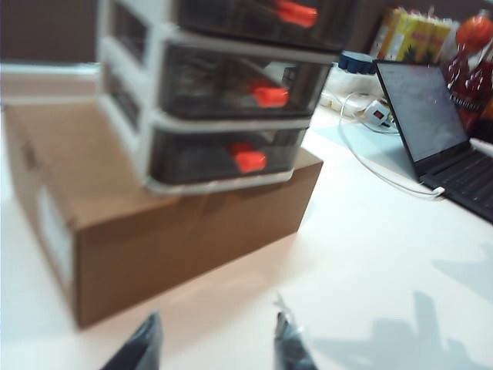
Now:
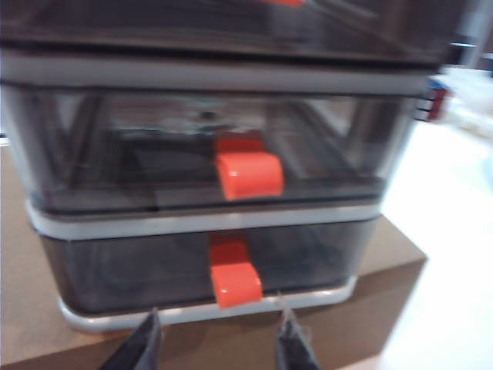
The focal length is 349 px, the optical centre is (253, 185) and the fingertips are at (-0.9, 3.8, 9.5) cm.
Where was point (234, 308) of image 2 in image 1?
[242, 181]
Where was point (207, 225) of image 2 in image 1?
[240, 128]
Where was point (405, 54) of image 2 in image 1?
[324, 47]
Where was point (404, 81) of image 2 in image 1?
[324, 57]
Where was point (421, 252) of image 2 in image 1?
[320, 159]
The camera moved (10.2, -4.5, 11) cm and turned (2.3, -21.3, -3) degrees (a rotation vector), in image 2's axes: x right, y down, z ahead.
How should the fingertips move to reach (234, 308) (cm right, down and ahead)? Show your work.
In image 1: (242, 181)
Lens distortion: small
Without the rotation = (242, 181) rotated by (-2.3, 21.3, 3) degrees = (376, 198)
Shift in x = 376 - 234 = 142 px
Pixels from centre = 376 - 253 = 123 px
Depth = (focal length * move right - pixels from centre * move ahead) / shift = (349 * 10.2 - 123 * 11) / 142 = (3559.8 - 1353) / 142 = 2206.8 / 142 = 15.5 cm
Right of the camera = (x - centre x) * depth / focal length = (234 - 253) * 15.5 / 349 = -0.8 cm
Down from the camera = (y - centre y) * depth / focal length = (308 - 185) * 15.5 / 349 = 5.5 cm
From the fingertips = (right, down, depth) - fingertips = (-0.8, 5.5, 15.5) - (-0.9, 3.8, 9.5) = (0.1, 1.7, 6.0) cm
Is that point where the fingertips would close? no
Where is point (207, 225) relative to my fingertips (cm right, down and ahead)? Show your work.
In image 1: (240, 128)
Lens distortion: small
Without the rotation = (240, 128) rotated by (-2.3, 21.3, 3) degrees = (377, 142)
Shift in x = 377 - 207 = 170 px
Pixels from centre = 377 - 253 = 124 px
Depth = (focal length * move right - pixels from centre * move ahead) / shift = (349 * 10.2 - 124 * 11) / 170 = (3559.8 - 1364) / 170 = 2195.8 / 170 = 12.9 cm
Right of the camera = (x - centre x) * depth / focal length = (207 - 253) * 12.9 / 349 = -1.7 cm
Down from the camera = (y - centre y) * depth / focal length = (225 - 185) * 12.9 / 349 = 1.5 cm
From the fingertips = (right, down, depth) - fingertips = (-1.7, 1.5, 12.9) - (-0.9, 3.8, 9.5) = (-0.8, -2.3, 3.4) cm
Is that point where the fingertips would close? no
